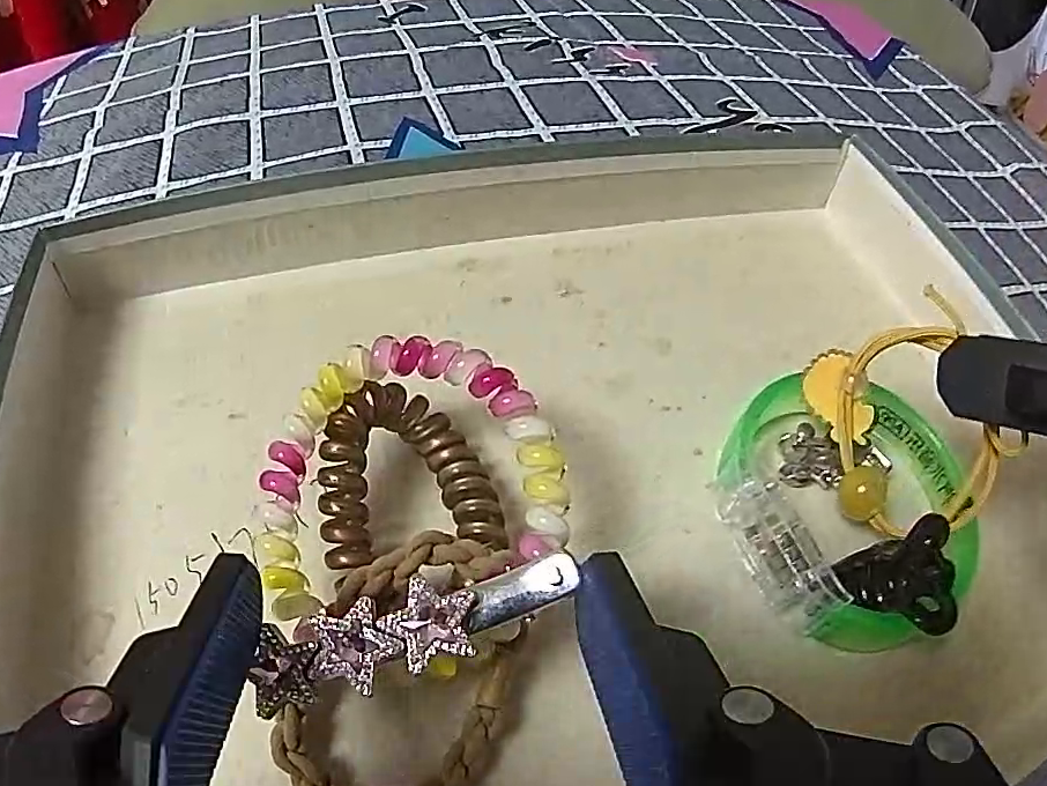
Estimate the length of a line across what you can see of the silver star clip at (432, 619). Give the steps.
True size ≈ 1.5 cm
Edges: (389, 634), (470, 606)
Size in the image = √((470 - 389)² + (634 - 606)²) = 86 px
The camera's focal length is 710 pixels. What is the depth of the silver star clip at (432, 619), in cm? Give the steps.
Depth = focal length × true size / size in the image = 710 × 1.5 / 86 = 12.4 cm
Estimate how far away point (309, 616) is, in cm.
12.9
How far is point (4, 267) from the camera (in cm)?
23.6
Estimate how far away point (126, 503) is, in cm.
16.9
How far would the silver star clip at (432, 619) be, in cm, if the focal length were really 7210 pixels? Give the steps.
Depth = focal length × true size / size in the image = 7210 × 1.5 / 86 = 125.8 cm
